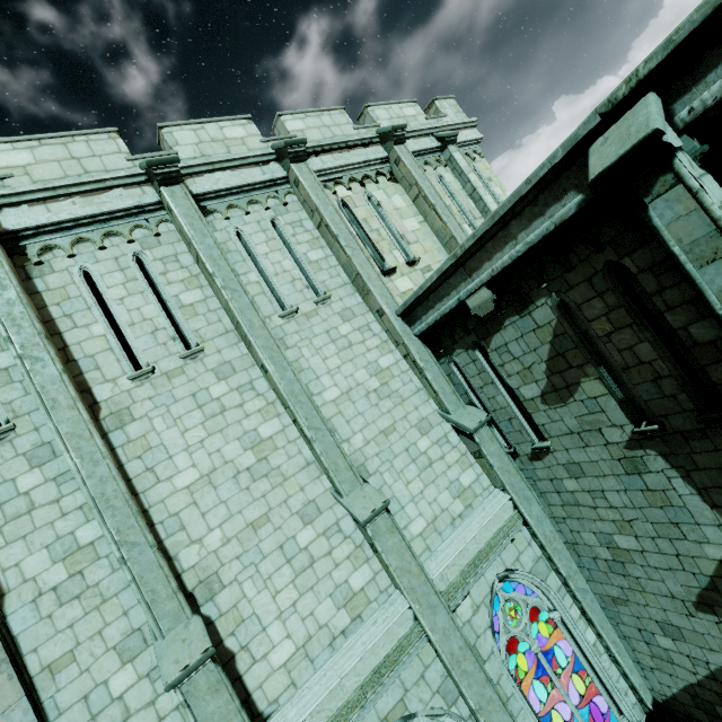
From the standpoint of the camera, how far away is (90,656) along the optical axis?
513 cm

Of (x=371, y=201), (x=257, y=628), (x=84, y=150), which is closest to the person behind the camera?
(x=257, y=628)

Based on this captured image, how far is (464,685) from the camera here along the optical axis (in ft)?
20.6

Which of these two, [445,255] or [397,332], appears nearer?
[397,332]

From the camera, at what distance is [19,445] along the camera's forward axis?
5.80m

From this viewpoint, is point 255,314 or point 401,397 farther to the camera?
point 401,397

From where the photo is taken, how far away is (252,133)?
31.2 ft

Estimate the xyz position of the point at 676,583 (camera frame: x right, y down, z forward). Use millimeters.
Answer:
(5493, 3882, 6289)

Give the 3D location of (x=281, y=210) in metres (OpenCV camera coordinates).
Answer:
(-2.05, -3.88, 9.29)

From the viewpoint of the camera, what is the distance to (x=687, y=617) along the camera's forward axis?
636 cm

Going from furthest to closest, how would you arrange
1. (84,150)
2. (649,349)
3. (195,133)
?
(195,133), (84,150), (649,349)

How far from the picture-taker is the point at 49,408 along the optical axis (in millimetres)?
5656

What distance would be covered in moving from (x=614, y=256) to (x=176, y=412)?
7.62 meters

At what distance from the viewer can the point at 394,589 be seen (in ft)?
22.3

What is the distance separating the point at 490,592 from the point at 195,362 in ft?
24.7

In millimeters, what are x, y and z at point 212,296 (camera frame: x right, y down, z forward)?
(-3220, -1408, 7836)

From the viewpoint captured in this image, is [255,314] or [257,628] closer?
[257,628]

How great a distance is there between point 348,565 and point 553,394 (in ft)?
16.4

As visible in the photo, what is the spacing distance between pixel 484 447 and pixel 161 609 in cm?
661

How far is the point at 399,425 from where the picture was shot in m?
8.20

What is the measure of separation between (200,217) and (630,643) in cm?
1278

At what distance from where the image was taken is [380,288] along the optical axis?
894cm

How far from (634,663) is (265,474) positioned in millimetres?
8765
